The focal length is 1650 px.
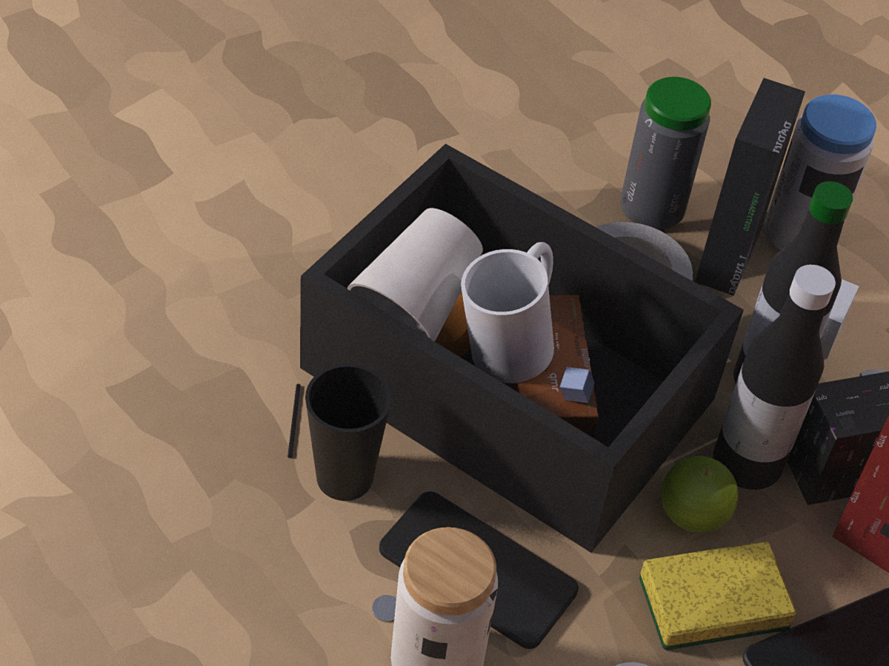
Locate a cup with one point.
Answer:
(348, 409)

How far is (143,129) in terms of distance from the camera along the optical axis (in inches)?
62.84

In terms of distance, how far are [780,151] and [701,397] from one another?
21.6cm

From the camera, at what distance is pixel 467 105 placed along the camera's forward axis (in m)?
1.651

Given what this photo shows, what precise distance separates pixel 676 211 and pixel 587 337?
0.166 metres

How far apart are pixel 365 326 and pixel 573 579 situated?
0.260 metres

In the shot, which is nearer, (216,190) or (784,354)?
(784,354)

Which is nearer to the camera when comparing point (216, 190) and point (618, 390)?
point (618, 390)

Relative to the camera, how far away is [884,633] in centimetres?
128.8

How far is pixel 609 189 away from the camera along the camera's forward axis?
5.218 ft

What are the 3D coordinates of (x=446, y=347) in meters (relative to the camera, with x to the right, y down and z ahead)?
(0.002, 0.012, 1.396)

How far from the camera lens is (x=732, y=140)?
5.403 ft

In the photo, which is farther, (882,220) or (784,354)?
(882,220)

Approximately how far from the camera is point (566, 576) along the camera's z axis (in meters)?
1.300

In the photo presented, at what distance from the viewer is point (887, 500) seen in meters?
1.281

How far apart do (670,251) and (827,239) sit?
0.237 metres

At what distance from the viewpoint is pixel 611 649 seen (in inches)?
50.04

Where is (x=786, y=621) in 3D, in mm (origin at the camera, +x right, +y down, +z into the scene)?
(265, 223, 1279)

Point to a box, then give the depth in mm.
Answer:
[749, 185], 1411 mm
